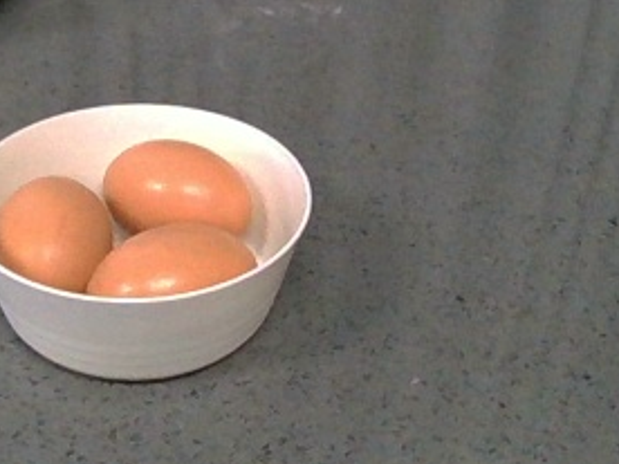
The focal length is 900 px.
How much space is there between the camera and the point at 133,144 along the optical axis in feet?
1.13

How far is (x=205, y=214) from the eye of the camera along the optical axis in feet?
1.05

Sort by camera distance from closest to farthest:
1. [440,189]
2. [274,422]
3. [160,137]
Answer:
[274,422] < [160,137] < [440,189]

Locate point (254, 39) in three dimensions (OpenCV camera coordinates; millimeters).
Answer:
(-33, -114, 525)

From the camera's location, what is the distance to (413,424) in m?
0.29

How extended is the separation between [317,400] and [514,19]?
361 mm

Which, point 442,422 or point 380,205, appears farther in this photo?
point 380,205

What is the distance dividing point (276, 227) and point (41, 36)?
261mm

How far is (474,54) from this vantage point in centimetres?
52.9

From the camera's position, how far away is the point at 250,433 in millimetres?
281

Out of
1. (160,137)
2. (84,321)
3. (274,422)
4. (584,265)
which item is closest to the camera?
(84,321)

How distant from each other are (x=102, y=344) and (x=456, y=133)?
0.776ft

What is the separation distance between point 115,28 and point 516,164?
0.824 feet

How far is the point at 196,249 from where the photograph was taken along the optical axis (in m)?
0.28

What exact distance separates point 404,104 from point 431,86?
0.03 meters

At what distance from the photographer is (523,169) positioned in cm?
42.5

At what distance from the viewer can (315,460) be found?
27.5cm

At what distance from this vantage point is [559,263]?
1.209ft

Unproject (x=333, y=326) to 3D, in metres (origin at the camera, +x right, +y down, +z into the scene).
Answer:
(0.007, 0.033, 0.326)

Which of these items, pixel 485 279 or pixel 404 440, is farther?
pixel 485 279

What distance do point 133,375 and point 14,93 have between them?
8.81 inches

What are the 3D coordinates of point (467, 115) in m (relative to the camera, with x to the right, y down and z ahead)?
(0.079, -0.060, 0.465)
